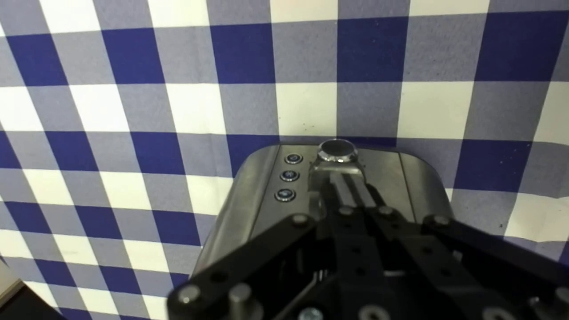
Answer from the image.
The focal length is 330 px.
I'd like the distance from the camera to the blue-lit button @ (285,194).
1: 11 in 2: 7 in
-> 2: 7 in
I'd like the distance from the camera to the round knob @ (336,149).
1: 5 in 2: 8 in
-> 2: 8 in
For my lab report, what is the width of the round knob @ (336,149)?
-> 1 in.
